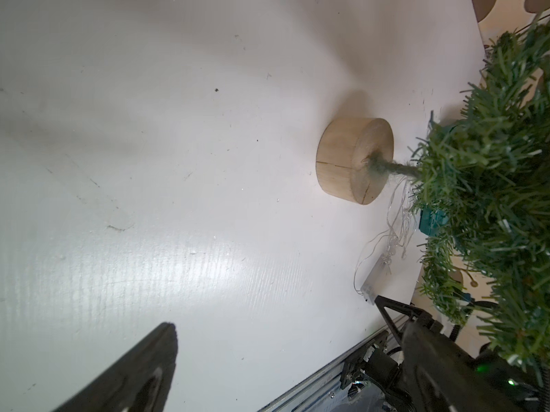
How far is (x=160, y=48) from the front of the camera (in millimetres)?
156

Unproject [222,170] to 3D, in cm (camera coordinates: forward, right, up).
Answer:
(20.4, -4.4, 2.9)

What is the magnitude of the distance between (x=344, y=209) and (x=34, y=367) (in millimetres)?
326

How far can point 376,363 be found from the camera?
50.5cm

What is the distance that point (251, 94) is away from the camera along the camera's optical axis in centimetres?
20.1

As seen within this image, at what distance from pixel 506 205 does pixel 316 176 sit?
17.4 cm

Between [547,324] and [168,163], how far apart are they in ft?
0.878

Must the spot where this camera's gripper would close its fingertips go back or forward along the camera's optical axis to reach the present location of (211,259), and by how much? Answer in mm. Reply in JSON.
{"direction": "forward", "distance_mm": 124}

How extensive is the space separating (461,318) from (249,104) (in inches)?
9.89

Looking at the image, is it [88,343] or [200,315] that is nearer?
[88,343]

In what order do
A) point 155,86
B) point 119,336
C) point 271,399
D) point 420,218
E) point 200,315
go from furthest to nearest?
point 420,218
point 271,399
point 200,315
point 119,336
point 155,86

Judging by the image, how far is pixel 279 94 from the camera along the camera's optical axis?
0.218 metres

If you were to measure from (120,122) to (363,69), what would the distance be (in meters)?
0.270

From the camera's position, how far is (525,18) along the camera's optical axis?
47.2 centimetres

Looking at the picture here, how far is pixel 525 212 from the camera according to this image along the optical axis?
144 mm

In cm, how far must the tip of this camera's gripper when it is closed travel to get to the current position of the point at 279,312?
22.0

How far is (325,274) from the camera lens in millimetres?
347

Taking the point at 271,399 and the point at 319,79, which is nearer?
the point at 319,79

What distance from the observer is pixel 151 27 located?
15.1 centimetres

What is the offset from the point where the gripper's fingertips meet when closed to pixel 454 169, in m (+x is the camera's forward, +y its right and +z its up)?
(0.017, 0.085, 0.068)

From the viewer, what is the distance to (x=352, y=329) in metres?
0.463

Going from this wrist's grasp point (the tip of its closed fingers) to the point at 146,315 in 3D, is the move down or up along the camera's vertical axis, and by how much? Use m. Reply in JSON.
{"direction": "down", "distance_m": 0.034}

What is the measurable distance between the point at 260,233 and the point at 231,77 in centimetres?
13.9

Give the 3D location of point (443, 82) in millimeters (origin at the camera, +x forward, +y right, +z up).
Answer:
(439, 339, 234)

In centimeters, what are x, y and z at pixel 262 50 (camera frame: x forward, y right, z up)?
(19.7, -1.0, 12.4)

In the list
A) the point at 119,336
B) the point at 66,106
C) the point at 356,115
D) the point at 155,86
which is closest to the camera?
the point at 66,106

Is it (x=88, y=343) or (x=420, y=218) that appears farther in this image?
(x=420, y=218)
